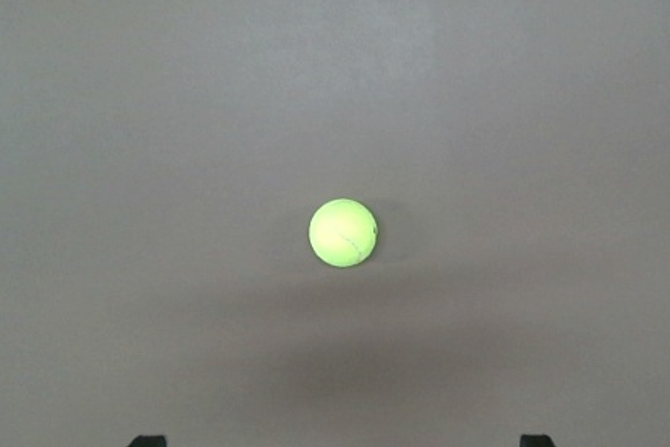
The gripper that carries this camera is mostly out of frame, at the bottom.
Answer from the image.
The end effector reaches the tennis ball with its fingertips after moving 1 inch left, 1 inch up and 15 inches forward.
